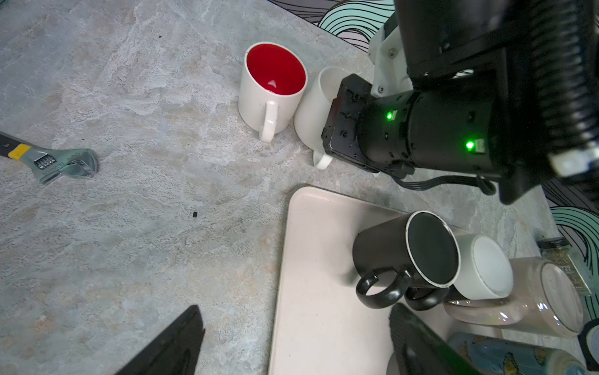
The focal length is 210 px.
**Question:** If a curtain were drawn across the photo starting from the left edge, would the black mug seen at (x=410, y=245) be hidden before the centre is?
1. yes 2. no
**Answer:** 2. no

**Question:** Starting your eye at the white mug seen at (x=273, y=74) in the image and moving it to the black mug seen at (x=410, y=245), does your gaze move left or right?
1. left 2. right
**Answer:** 2. right

